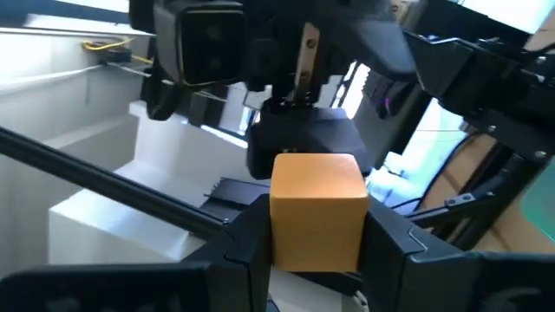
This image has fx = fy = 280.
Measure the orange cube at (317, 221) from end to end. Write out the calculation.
Real size: about 4.0 cm
Edge pixels: (317, 271), (319, 153)
Size in pixels = sqrt((319 - 317)^2 + (271 - 153)^2) = 118 px
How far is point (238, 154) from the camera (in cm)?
326.1
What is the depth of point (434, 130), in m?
0.657
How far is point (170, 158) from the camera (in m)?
3.367
